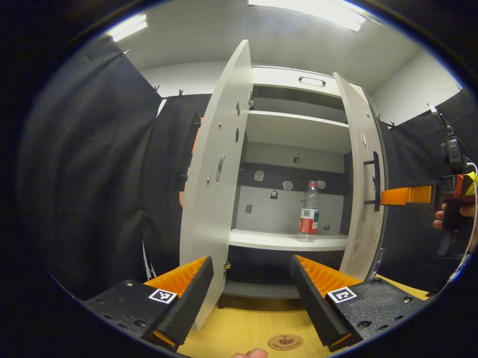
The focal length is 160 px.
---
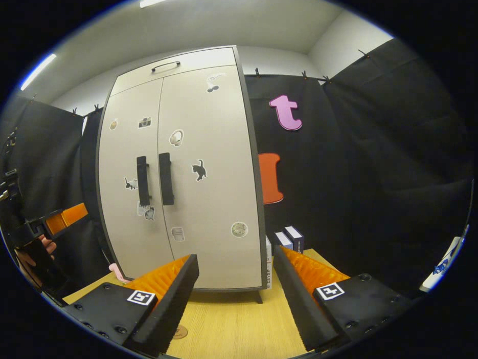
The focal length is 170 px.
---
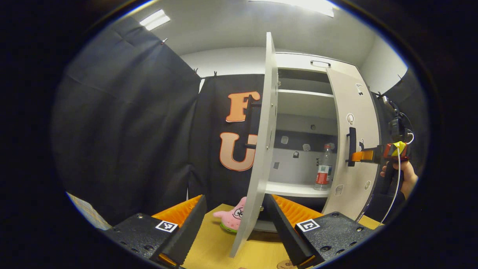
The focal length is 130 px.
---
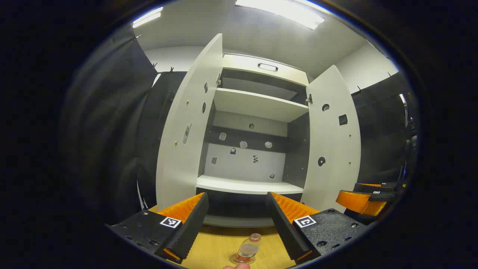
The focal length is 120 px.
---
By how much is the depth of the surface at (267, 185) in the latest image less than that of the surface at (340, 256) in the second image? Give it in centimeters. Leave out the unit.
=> 31.7
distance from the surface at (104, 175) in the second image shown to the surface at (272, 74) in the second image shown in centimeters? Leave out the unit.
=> 125.8
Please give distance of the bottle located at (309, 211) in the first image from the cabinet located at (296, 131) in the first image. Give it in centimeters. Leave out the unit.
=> 34.6
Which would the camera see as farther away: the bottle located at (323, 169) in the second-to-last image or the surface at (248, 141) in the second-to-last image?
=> surface at (248, 141) in the second-to-last image
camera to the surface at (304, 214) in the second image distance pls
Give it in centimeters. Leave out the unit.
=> 90.7
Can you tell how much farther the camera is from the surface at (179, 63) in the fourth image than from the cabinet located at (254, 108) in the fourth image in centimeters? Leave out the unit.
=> 39.8
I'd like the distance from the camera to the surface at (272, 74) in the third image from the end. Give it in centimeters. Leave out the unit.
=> 97.5
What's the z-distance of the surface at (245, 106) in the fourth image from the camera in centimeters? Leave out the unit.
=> 63.7
